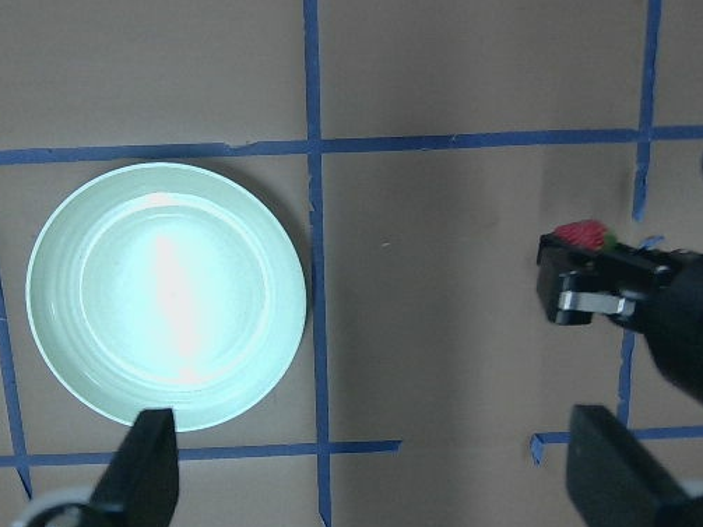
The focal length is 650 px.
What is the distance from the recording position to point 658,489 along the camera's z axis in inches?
4.41

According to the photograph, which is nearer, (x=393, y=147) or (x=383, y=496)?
(x=393, y=147)

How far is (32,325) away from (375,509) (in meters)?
0.301

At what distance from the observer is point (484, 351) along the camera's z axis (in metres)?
0.509

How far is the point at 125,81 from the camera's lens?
0.449 metres

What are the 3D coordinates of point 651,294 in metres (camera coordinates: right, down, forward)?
(0.144, 0.015, 0.320)

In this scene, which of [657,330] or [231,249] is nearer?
[657,330]

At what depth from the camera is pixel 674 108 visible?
48.0 centimetres

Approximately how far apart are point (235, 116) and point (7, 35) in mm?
164

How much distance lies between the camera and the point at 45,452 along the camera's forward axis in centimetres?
50.3

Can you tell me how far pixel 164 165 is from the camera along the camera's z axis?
442 millimetres

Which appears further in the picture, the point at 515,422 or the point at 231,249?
the point at 515,422

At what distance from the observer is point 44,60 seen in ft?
1.452

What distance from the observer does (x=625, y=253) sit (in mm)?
345

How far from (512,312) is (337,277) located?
136 millimetres

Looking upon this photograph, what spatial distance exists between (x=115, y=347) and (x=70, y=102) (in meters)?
0.179

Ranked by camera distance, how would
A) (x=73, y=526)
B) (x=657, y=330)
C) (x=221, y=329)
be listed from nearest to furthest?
(x=73, y=526), (x=657, y=330), (x=221, y=329)

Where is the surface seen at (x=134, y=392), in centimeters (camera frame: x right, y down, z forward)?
(-16.3, 9.7, 48.6)

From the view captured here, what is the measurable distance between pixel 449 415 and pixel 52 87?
0.381 metres

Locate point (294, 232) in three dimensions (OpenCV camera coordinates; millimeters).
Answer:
(-42, -23, 478)

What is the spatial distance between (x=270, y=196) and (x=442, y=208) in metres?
0.126

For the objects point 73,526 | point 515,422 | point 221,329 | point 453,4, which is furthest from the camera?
point 515,422

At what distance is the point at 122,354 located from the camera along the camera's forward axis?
483 millimetres
